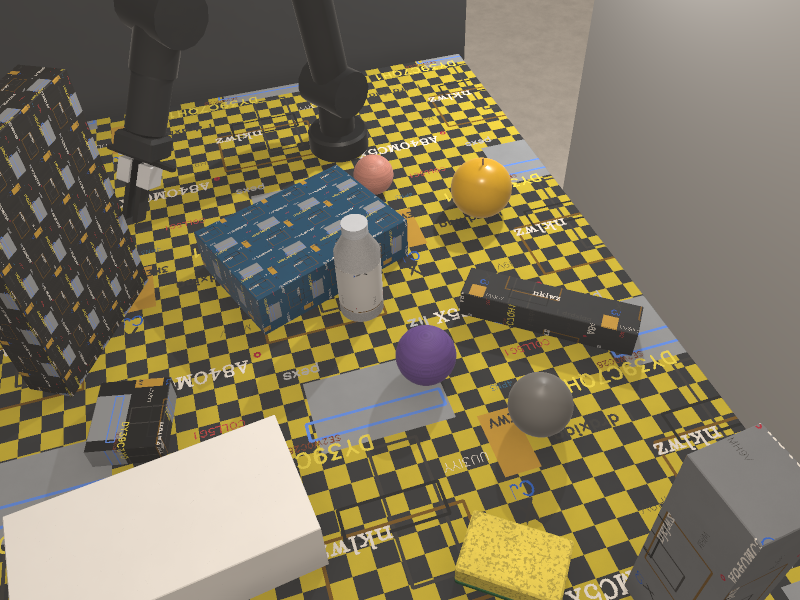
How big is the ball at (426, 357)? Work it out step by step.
Physical size ≈ 6.4 cm
Edges: (426, 325), (426, 385)
Size in pixels = 385 − 325 = 60 px
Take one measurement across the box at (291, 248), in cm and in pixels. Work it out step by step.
Physical size ≈ 22.8 cm
Edges: (223, 287), (380, 199)
Size in pixels = √((380 − 223)² + (287 − 199)²) = 180 px
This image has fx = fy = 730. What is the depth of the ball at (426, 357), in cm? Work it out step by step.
Depth = focal length × physical size / size in pixels = 730 × 6.4 / 60 = 77.9 cm
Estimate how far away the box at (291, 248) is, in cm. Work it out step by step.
Depth = focal length × physical size / size in pixels = 730 × 22.8 / 180 = 92.5 cm
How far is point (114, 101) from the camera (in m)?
1.195
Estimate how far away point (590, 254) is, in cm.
95.1
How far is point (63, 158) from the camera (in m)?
0.740
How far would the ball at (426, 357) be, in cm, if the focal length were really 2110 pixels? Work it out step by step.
Depth = focal length × physical size / size in pixels = 2110 × 6.4 / 60 = 225.1 cm
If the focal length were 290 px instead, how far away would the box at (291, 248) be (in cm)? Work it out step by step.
Depth = focal length × physical size / size in pixels = 290 × 22.8 / 180 = 36.7 cm
